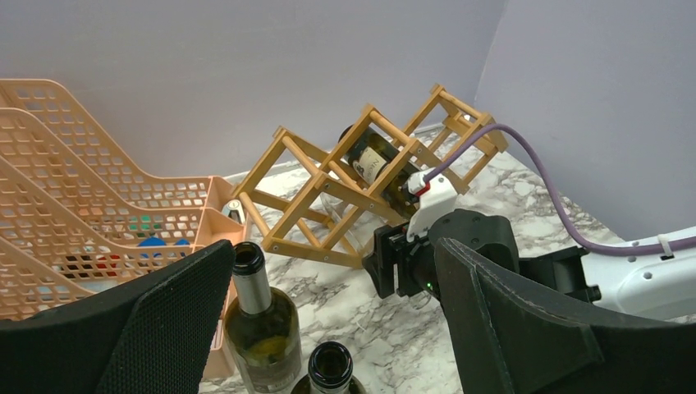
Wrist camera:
Query: Less than 150 centimetres between the lens and pixel (x=624, y=148)?
Result: Yes
Query: How far is pixel (x=461, y=76) from where the picture was taken?
Result: 93.6 centimetres
Query: the camera and pixel (x=48, y=121) more than 22 centimetres apart?
Result: Yes
Query: what is distance of pixel (x=301, y=152) to the camera
Result: 47.4 centimetres
